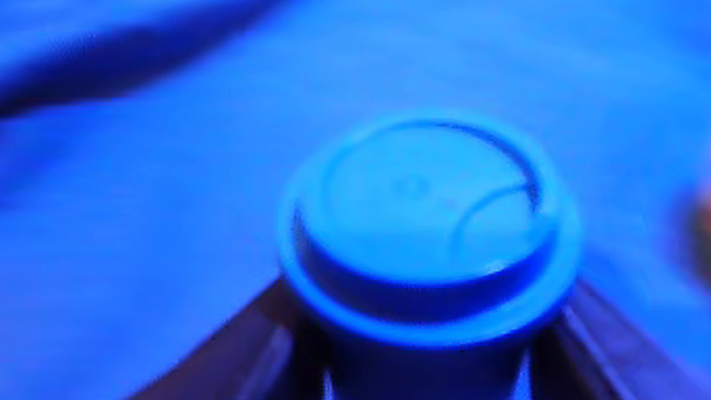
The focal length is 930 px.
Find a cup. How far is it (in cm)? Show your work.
Pixel: (430, 231)
Opposite edges: (326, 332), (579, 235)
Size in pixels = √((579 − 326)² + (332 − 235)²) = 271 px
True size ≈ 3.0 cm
Distance from the camera = focal length × true size ÷ size in pixels = 930 × 3.0 ÷ 271 = 10.3 cm
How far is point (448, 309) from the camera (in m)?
0.094
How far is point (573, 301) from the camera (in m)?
0.107
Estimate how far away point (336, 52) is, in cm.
38.9
